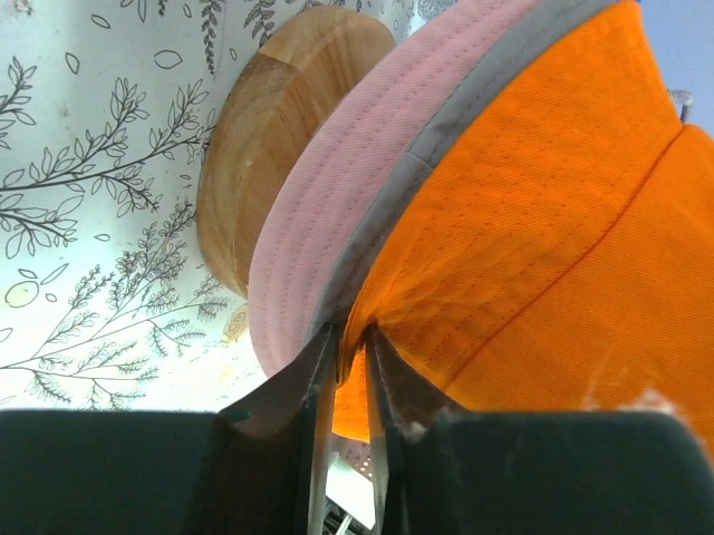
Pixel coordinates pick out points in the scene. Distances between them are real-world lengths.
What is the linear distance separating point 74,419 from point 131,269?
0.141 meters

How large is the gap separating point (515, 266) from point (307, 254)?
0.224 ft

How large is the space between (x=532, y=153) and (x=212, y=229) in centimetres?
12.4

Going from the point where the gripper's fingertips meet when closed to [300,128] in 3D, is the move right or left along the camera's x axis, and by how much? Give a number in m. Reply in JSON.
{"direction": "left", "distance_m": 0.020}

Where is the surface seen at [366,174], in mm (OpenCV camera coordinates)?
(2, -26, 115)

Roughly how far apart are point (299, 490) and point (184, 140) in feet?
0.430

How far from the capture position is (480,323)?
147 mm

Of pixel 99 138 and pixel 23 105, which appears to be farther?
pixel 99 138

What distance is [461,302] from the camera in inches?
5.69

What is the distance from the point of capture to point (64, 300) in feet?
0.454

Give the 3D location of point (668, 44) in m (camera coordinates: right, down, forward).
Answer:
(0.488, -0.364, 0.678)

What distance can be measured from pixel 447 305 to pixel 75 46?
126 mm

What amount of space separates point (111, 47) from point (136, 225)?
0.058m

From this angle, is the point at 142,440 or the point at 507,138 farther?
the point at 507,138

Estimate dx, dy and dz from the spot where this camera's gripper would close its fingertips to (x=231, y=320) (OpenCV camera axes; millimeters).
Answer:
(-70, 8, 100)

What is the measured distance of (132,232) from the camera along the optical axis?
0.151m

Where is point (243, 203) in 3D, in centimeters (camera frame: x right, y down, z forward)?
(-4.5, -2.7, 16.7)

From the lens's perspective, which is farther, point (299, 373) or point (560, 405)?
point (560, 405)

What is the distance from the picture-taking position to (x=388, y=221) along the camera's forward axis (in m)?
0.117

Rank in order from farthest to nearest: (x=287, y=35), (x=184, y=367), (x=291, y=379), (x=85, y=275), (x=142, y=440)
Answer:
(x=184, y=367) → (x=287, y=35) → (x=85, y=275) → (x=291, y=379) → (x=142, y=440)

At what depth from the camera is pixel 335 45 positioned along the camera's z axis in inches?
6.72

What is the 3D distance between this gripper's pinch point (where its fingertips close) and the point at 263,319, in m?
0.029

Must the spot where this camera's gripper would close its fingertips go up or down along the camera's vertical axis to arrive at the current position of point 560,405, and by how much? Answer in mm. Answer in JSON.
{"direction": "down", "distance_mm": 25}

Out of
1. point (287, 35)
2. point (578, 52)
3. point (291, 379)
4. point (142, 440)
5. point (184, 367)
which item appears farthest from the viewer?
point (184, 367)

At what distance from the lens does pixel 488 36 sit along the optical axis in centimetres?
10.6

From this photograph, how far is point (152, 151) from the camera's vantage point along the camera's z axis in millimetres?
142

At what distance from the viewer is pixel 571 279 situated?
0.468ft
